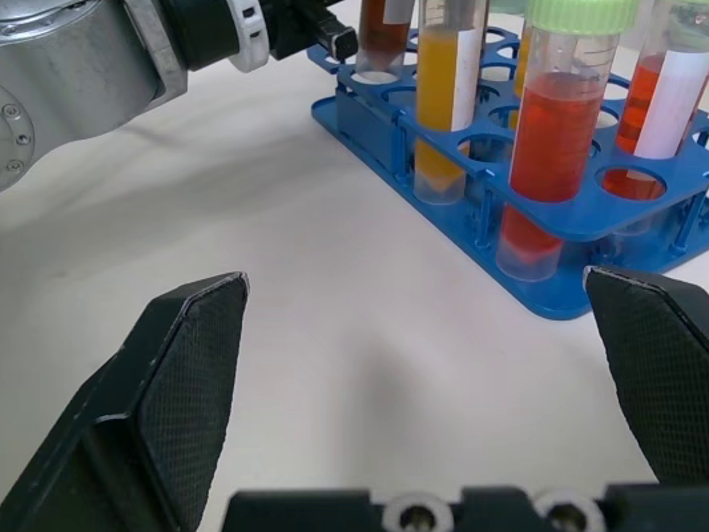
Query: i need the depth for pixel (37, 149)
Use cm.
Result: Approximately 20.4 centimeters
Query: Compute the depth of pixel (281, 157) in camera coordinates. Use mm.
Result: Approximately 318 millimeters
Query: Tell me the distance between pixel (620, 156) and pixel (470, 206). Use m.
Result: Approximately 0.071 meters
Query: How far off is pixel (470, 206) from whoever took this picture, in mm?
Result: Approximately 259 millimeters
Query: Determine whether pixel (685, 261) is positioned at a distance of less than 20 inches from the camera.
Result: Yes
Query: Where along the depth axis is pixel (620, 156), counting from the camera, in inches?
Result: Approximately 8.6 inches
